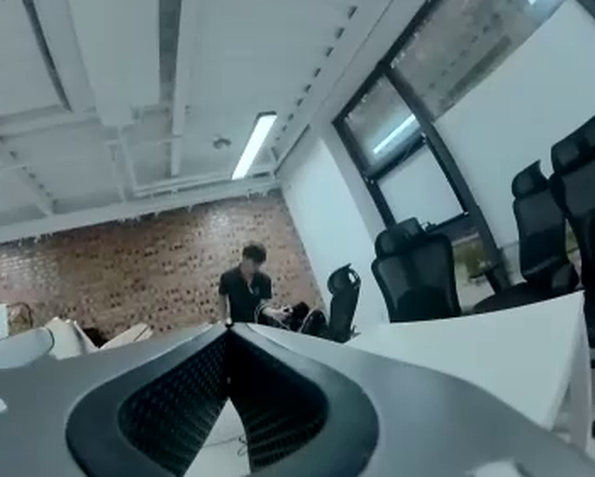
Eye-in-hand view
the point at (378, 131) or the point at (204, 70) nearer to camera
point at (204, 70)
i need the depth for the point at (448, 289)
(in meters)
1.32
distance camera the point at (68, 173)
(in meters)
2.09
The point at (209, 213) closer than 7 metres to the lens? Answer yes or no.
yes
